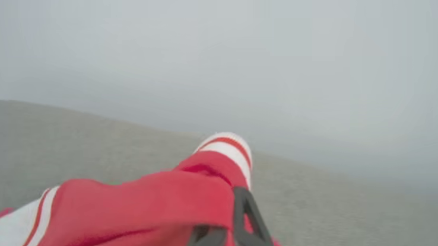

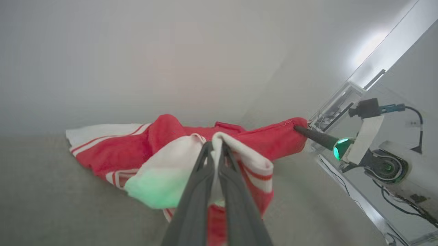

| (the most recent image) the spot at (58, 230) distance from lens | 0.146 m |
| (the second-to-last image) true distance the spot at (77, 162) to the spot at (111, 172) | 0.034 m |
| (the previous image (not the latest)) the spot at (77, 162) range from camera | 0.284 m |
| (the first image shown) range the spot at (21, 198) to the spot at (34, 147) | 0.058 m |
